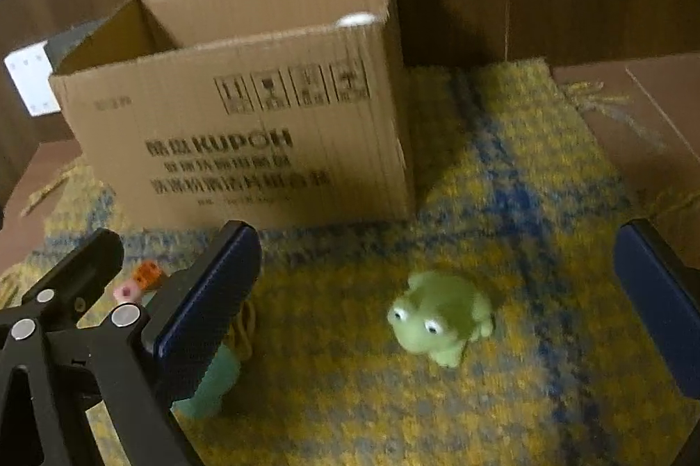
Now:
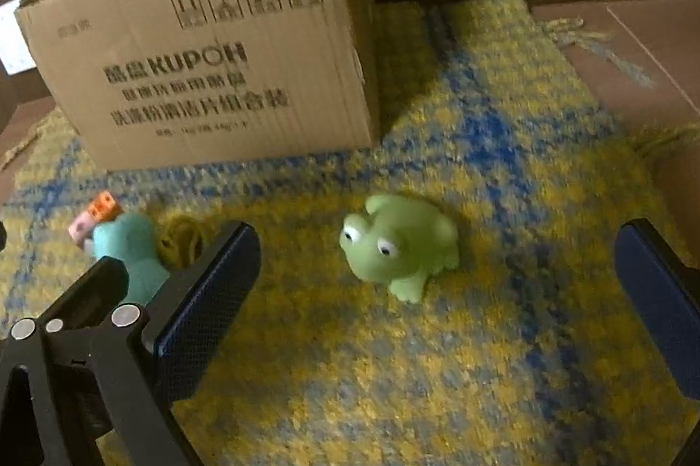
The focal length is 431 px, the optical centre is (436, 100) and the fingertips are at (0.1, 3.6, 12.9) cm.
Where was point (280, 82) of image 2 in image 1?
[324, 165]
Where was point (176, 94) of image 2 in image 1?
[219, 170]
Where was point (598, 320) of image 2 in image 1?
[615, 380]
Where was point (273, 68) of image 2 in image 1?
[317, 152]
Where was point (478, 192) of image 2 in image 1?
[509, 265]
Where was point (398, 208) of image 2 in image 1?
[439, 286]
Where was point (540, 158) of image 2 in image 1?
[565, 231]
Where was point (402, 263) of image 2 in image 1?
[446, 339]
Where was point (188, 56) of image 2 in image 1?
[234, 138]
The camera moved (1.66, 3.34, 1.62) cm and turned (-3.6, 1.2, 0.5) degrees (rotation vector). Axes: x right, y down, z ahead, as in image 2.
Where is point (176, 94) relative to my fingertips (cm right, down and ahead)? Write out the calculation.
Match in image 1: (219, 170)
Lens distortion: too large to triangulate
Depth: about 22.5 cm
Right of the camera: about -15.6 cm
Down from the camera: about -0.3 cm
Offset = (right, down, depth) - fingertips = (-15.6, -0.3, 22.5) - (0.1, 3.6, 12.9) = (-15.7, -3.9, 9.6) cm
Between the fingers? no
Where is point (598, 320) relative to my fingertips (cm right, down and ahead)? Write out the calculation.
Match in image 1: (615, 380)
Lens distortion: too large to triangulate
Depth: about 17.5 cm
Right of the camera: about 7.8 cm
Down from the camera: about 10.5 cm
Offset = (right, down, depth) - fingertips = (7.8, 10.5, 17.5) - (0.1, 3.6, 12.9) = (7.7, 6.9, 4.6) cm
Between the fingers? no
